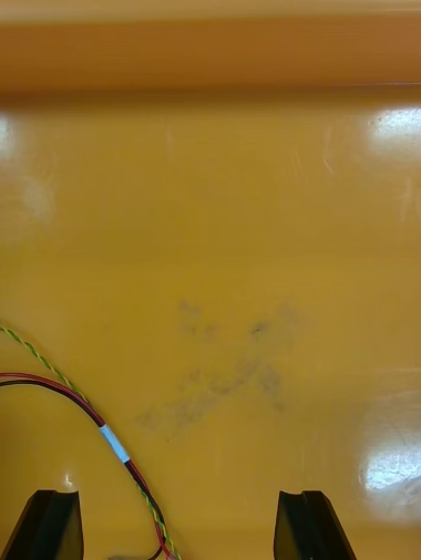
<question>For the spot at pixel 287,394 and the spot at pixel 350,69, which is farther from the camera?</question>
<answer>The spot at pixel 287,394 is the more distant one.</answer>
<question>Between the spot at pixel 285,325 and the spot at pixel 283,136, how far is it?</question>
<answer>Roughly 0.087 m.</answer>
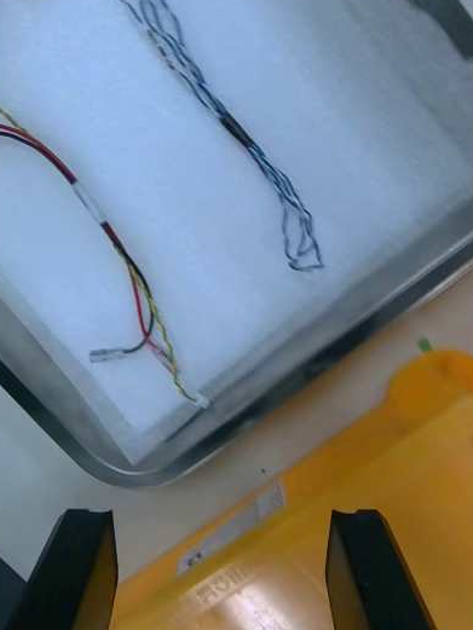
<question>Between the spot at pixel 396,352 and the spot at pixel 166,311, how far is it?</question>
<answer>Roughly 0.119 m.</answer>
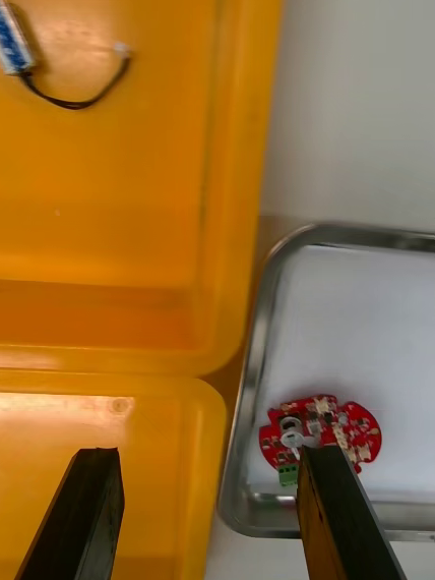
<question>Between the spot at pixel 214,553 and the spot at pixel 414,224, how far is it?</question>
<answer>Roughly 0.326 m.</answer>
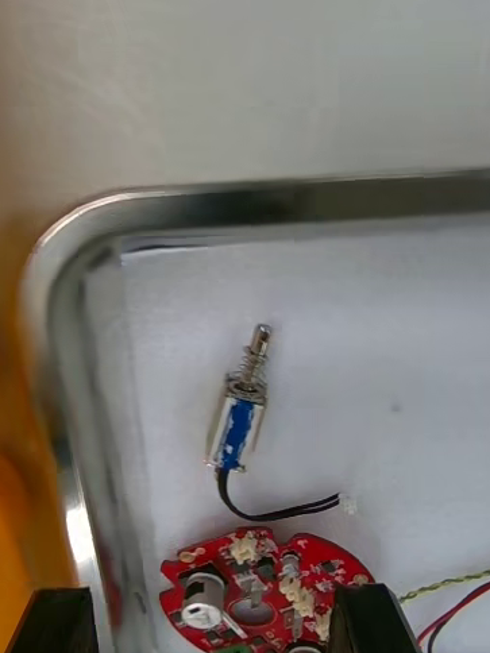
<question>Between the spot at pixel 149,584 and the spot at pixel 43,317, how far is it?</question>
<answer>Roughly 0.132 m.</answer>
